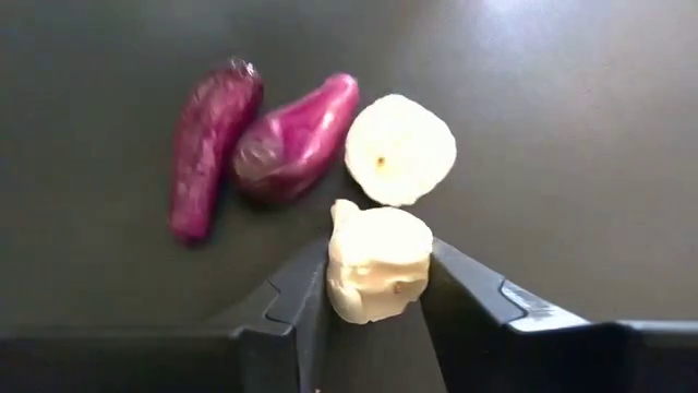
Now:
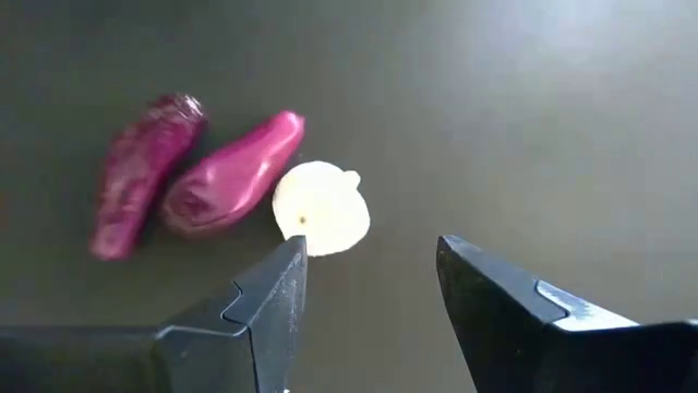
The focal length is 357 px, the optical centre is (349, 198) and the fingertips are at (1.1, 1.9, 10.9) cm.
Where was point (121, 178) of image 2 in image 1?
[192, 141]
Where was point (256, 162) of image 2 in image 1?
[318, 115]
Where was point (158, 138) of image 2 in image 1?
[221, 98]
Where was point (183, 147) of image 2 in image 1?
[245, 108]
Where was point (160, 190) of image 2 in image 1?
[229, 154]
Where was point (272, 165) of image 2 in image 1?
[334, 119]
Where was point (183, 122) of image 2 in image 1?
[242, 82]
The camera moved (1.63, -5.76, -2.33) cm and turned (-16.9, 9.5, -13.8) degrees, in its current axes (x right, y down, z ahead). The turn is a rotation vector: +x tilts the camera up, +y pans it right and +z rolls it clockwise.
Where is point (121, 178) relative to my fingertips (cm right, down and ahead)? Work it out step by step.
Match in image 1: (192, 141)
Lens distortion: small
Without the rotation = (192, 141) rotated by (16.9, -9.5, 13.8) degrees = (127, -42)
Parallax in y = -42 - 178 = -220 px
Pixels from centre = -42 - 198 = -240 px
Depth = (focal length * move down - pixels from centre * move ahead) / parallax = (357 * (-5.76) - (-240) * (-2.33)) / (-220) = (-2056.32 - 559.2) / (-220) = -2615.52 / (-220) = 11.9 cm
Right of the camera = (x - centre x) * depth / focal length = (121 - 349) * 11.9 / 357 = -7.6 cm
Down from the camera = (y - centre y) * depth / focal length = (178 - 198) * 11.9 / 357 = -0.7 cm
Offset = (right, down, depth) - fingertips = (-7.6, -0.7, 11.9) - (1.1, 1.9, 10.9) = (-8.7, -2.6, 1.0) cm
Would the fingertips close on that exact spot? no
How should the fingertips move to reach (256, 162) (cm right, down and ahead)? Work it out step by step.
Match in image 1: (318, 115)
Lens distortion: small
Without the rotation = (318, 115) rotated by (16.9, -9.5, 13.8) degrees = (287, -25)
Parallax in y = -25 - 162 = -187 px
Pixels from centre = -25 - 198 = -223 px
Depth = (focal length * move down - pixels from centre * move ahead) / parallax = (357 * (-5.76) - (-223) * (-2.33)) / (-187) = (-2056.32 - 519.59) / (-187) = -2575.91 / (-187) = 13.8 cm
Right of the camera = (x - centre x) * depth / focal length = (256 - 349) * 13.8 / 357 = -3.6 cm
Down from the camera = (y - centre y) * depth / focal length = (162 - 198) * 13.8 / 357 = -1.4 cm
Offset = (right, down, depth) - fingertips = (-3.6, -1.4, 13.8) - (1.1, 1.9, 10.9) = (-4.7, -3.3, 2.9) cm
Would the fingertips close on that exact spot? no
